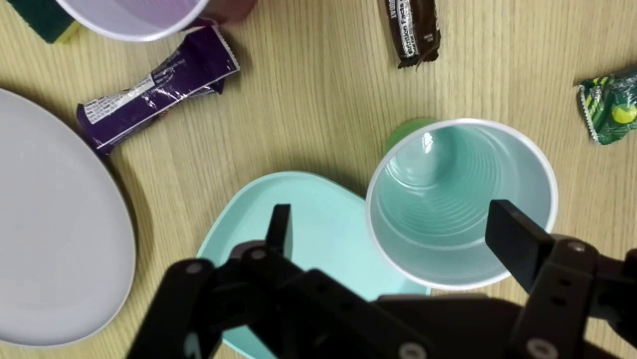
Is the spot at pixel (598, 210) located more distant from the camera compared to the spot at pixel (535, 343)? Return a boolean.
True
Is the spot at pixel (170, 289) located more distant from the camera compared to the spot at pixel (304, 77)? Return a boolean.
False
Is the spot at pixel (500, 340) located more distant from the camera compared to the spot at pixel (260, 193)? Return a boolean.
False
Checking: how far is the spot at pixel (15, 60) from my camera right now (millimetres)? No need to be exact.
Approx. 304 mm.
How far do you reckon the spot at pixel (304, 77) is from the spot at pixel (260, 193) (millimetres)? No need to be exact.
Approx. 104 mm.
